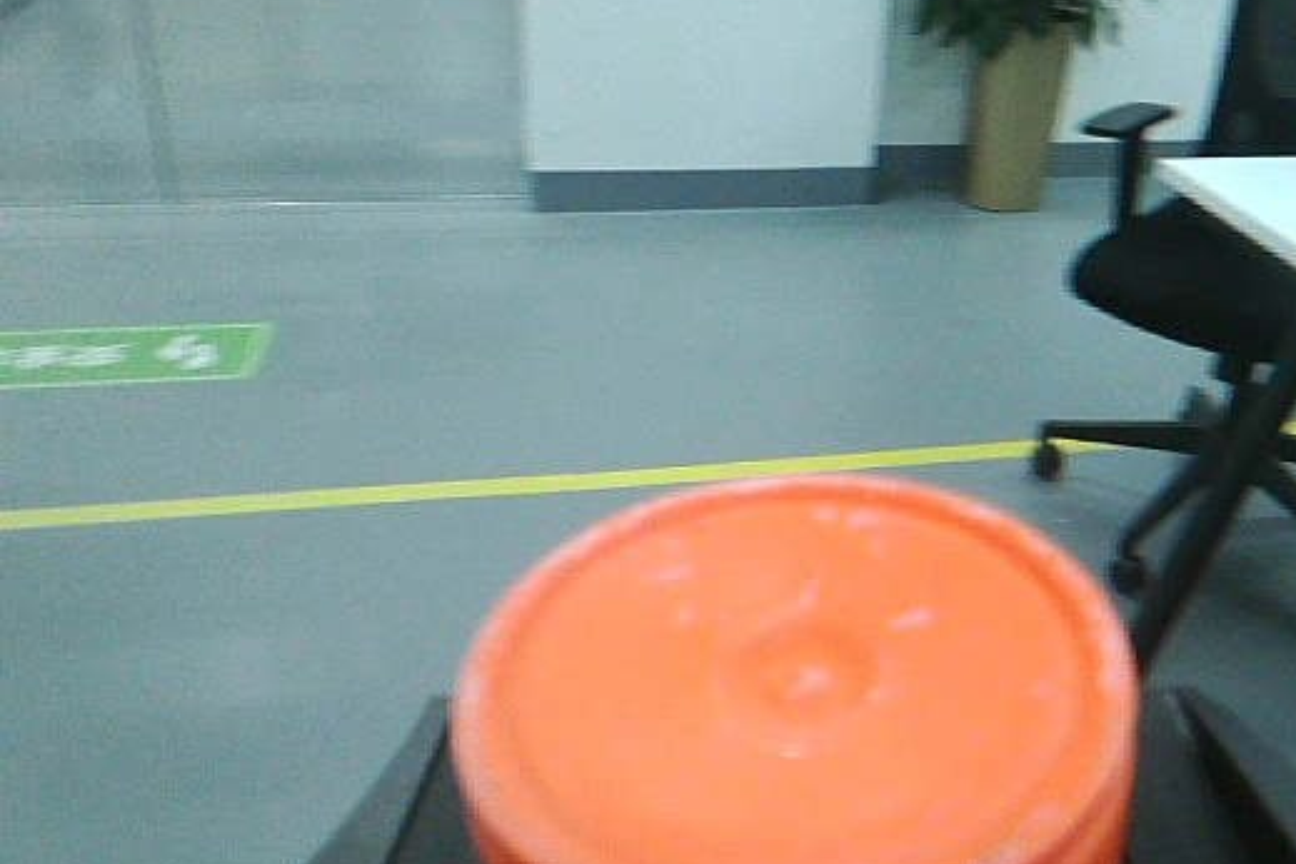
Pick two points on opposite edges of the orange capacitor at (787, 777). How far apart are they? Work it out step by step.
True size ≈ 4.2 cm
Edges: (460, 777), (1132, 777)
Size in the image = 1132 − 460 = 672 px
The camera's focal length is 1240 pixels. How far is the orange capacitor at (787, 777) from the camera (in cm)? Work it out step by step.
Distance = focal length × true size / size in the image = 1240 × 4.2 / 672 = 7.8 cm
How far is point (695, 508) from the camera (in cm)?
9.2
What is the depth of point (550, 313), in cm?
304.3
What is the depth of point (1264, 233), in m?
1.233
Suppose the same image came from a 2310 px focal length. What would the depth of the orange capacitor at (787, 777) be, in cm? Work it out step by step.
Distance = focal length × true size / size in the image = 2310 × 4.2 / 672 = 14.4 cm
